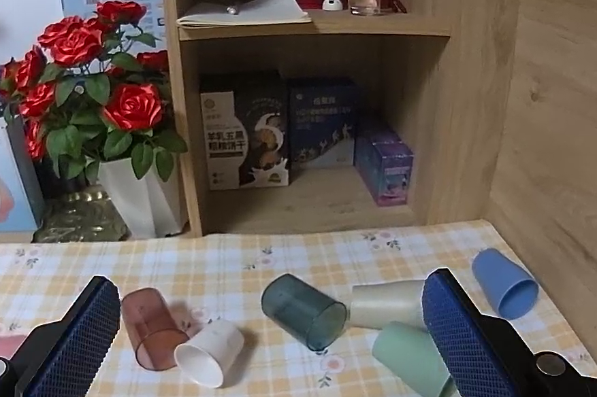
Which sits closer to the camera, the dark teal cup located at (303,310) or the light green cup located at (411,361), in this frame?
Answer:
light green cup
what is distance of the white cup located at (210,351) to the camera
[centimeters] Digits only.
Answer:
42.5
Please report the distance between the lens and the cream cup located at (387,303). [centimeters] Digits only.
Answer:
48.5
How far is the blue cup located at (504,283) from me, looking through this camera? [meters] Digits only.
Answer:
0.489
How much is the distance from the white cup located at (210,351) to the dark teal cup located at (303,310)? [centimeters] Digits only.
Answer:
12.0
